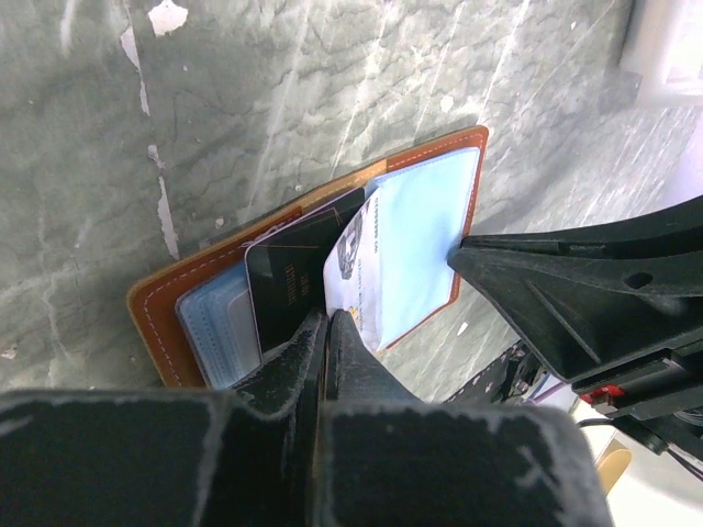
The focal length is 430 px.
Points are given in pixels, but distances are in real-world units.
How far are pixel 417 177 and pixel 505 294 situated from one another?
78mm

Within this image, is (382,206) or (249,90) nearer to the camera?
(249,90)

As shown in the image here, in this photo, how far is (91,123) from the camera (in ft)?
0.311

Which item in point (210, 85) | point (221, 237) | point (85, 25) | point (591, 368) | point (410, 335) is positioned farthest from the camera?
point (410, 335)

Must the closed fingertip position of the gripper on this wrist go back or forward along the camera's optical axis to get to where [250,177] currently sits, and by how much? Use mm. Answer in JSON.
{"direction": "back", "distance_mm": 21}

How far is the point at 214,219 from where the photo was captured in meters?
0.126

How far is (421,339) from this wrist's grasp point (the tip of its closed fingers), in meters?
0.114

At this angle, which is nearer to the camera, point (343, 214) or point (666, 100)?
point (343, 214)

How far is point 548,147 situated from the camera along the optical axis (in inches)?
10.02

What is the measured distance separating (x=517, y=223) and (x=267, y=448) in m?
0.258

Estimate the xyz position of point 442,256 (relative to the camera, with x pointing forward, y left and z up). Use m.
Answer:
(0.214, -0.045, 0.005)

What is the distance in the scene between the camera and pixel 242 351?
0.457 feet

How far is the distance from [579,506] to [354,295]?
13.4 cm

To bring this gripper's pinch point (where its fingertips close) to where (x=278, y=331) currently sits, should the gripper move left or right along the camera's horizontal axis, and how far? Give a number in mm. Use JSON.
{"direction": "left", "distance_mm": 25}

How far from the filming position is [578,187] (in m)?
0.318

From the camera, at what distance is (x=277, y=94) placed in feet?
0.400

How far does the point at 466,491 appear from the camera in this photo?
3.0 cm

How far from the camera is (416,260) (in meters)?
0.200

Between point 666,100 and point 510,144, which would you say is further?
point 666,100

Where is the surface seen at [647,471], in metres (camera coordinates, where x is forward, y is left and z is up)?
(0.910, -0.635, -0.439)

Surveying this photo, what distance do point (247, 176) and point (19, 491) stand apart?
0.350 feet

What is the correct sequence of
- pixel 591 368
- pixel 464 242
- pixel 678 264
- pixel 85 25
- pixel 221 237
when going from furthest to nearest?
pixel 464 242
pixel 591 368
pixel 678 264
pixel 221 237
pixel 85 25

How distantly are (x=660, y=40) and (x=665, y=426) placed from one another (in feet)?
0.981

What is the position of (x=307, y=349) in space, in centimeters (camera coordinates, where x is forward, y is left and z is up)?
(10.2, 1.0, -2.0)

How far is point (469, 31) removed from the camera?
0.164m

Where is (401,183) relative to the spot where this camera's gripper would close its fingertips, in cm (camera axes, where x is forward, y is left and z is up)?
(1.9, -1.9, 5.1)

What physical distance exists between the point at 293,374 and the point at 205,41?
0.082 meters
